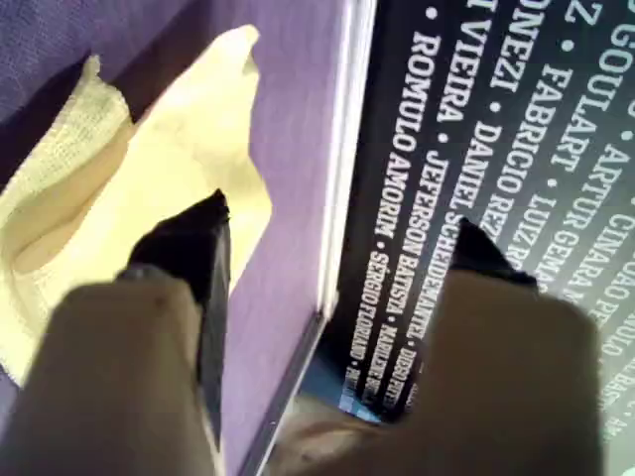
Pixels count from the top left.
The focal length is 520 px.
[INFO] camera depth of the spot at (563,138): 21.6 in
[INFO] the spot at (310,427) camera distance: 39.8 in
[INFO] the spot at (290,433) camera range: 38.9 in
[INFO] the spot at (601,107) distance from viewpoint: 20.1 in
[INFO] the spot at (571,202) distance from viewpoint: 23.6 in
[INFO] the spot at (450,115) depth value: 22.9 in
